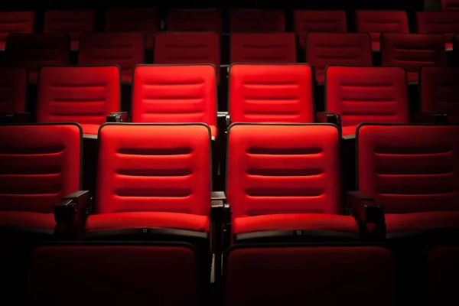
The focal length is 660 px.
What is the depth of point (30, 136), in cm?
283.9
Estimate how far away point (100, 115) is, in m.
3.647
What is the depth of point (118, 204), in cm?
279.6
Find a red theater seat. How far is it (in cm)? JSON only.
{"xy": [285, 180], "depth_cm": 283.6}
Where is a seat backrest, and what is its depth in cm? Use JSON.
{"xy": [154, 169], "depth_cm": 281.9}
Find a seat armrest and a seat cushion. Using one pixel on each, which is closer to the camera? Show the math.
Seat armrest: pixel (431, 118), depth ≈ 335.8 cm
Seat cushion: pixel (294, 222), depth ≈ 249.3 cm
Depths: 249.3 < 335.8
Closer: seat cushion
